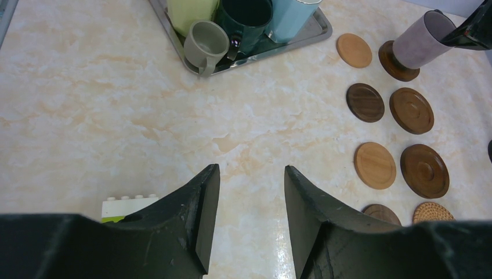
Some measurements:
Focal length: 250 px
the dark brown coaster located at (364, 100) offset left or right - right by 9 inches
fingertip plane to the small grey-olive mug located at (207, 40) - 12 inches
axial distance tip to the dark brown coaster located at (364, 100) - 12 inches
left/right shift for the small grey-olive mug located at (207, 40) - left by 3 inches
